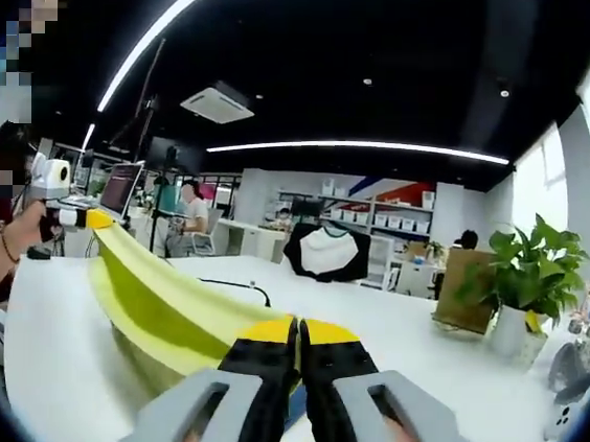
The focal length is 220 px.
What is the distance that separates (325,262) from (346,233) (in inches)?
8.04

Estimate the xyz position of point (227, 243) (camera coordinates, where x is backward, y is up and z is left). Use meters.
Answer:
(-4.372, -0.473, 1.383)

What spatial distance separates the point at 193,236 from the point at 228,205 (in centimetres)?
367.9

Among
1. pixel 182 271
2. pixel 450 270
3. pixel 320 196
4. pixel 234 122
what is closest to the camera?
pixel 450 270

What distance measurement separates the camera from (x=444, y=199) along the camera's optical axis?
13.740 feet

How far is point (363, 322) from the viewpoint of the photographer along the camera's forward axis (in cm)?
55.2

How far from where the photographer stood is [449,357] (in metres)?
0.334

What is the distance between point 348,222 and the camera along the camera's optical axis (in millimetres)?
5170

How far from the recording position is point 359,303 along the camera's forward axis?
722 mm

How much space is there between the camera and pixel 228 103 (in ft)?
9.273

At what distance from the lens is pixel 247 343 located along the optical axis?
0.078 meters

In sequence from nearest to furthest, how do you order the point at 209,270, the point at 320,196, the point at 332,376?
the point at 332,376 → the point at 209,270 → the point at 320,196

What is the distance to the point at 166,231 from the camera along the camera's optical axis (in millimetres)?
2186

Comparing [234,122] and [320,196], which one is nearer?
[234,122]

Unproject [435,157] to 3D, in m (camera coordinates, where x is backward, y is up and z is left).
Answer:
(-3.743, 1.311, -2.891)

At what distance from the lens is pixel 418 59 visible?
147.7 centimetres

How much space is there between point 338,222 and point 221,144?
3.422 m

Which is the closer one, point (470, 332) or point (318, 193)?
point (470, 332)

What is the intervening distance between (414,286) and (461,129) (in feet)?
7.879

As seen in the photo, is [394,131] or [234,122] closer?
[394,131]

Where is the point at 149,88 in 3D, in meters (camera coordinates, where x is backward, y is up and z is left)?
(-2.514, 2.147, 2.388)

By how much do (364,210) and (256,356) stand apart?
528.9 cm

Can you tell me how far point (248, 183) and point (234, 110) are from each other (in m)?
3.202
